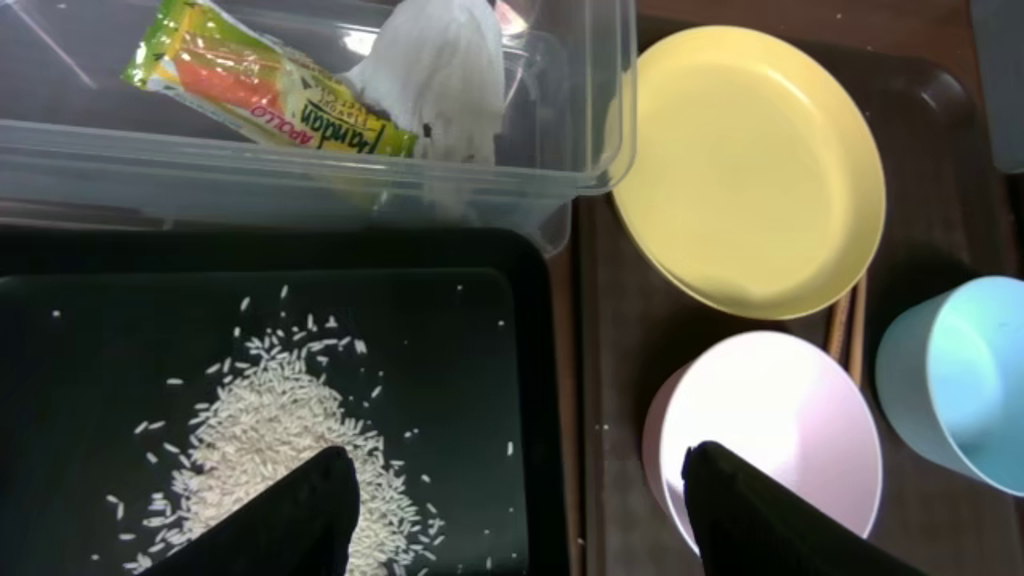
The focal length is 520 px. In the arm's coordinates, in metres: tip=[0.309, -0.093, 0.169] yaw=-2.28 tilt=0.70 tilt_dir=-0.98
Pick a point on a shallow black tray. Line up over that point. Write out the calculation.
Shallow black tray: at (439, 295)
Spot straight below the gripper: (436, 427)
Error right in the image ≈ -0.002 m
Error up in the image ≈ 0.067 m
Image right, in the arm's axes = (cos(yaw), sin(yaw)) = (cos(-2.28), sin(-2.28)) = (-0.651, -0.759)
Image up, in the arm's axes = (-sin(yaw), cos(yaw)) = (0.759, -0.651)
Move = error right · image right + error up · image up = -0.002 · (-0.651, -0.759) + 0.067 · (0.759, -0.651) = (0.052, -0.042) m
New position = tip + move = (0.309, -0.093) + (0.052, -0.042) = (0.361, -0.135) m
Distance to move = √(0.052² + (-0.042)²) = 0.067 m
Lined up already (within 0.02 m)? 0.067 ≥ 0.02, so no
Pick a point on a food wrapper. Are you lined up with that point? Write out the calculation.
Food wrapper: at (212, 63)
Spot straight below the gripper: (436, 427)
Error right in the image ≈ -0.116 m
Error up in the image ≈ 0.167 m
Image right, in the arm's axes = (cos(yaw), sin(yaw)) = (cos(-2.28), sin(-2.28)) = (-0.651, -0.759)
Image up, in the arm's axes = (-sin(yaw), cos(yaw)) = (0.759, -0.651)
Move = error right · image right + error up · image up = -0.116 · (-0.651, -0.759) + 0.167 · (0.759, -0.651) = (0.202, -0.021) m
New position = tip + move = (0.309, -0.093) + (0.202, -0.021) = (0.511, -0.114) m
Distance to move = √(0.202² + (-0.021)²) = 0.203 m
Lined up (within 0.02 m)? 0.203 ≥ 0.02, so no
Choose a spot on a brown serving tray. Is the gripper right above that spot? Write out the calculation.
Brown serving tray: at (948, 520)
Spot straight below the gripper: (436, 427)
Error right in the image ≈ 0.309 m
Error up in the image ≈ -0.055 m
Image right, in the arm's axes = (cos(yaw), sin(yaw)) = (cos(-2.28), sin(-2.28)) = (-0.651, -0.759)
Image up, in the arm's axes = (-sin(yaw), cos(yaw)) = (0.759, -0.651)
Move = error right · image right + error up · image up = 0.309 · (-0.651, -0.759) + (-0.055) · (0.759, -0.651) = (-0.243, -0.199) m
New position = tip + move = (0.309, -0.093) + (-0.243, -0.199) = (0.066, -0.292) m
Distance to move = √((-0.243)² + (-0.199)²) = 0.314 m
Lined up (within 0.02 m)? 0.314 ≥ 0.02, so no
